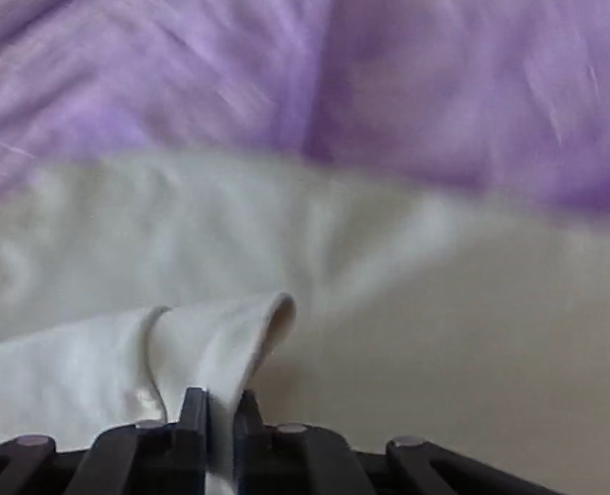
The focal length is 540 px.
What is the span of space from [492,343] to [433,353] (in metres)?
0.024

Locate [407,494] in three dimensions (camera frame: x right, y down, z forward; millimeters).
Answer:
(17, 38, 78)

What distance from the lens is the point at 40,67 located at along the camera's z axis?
1.349 feet

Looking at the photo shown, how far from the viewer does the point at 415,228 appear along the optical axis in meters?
0.230

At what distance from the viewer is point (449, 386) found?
7.45 inches

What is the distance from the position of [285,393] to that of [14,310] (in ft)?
0.558

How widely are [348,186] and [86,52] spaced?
287 millimetres

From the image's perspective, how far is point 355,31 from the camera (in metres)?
0.308

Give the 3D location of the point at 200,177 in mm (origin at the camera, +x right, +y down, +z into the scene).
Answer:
(-53, -37, 274)

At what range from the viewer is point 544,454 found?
0.169 meters

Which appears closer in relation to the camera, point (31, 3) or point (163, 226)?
point (163, 226)

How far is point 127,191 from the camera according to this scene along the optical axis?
11.28 inches

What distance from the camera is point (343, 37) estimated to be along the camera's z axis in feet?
0.999

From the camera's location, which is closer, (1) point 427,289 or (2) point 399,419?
(2) point 399,419

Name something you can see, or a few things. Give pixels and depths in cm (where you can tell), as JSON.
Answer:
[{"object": "bedspread", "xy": [371, 5], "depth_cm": 31.9}, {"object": "shirt", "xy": [55, 365]}]

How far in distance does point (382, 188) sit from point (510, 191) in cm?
6.0

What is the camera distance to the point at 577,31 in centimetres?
26.2

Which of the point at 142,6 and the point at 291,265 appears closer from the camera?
the point at 291,265
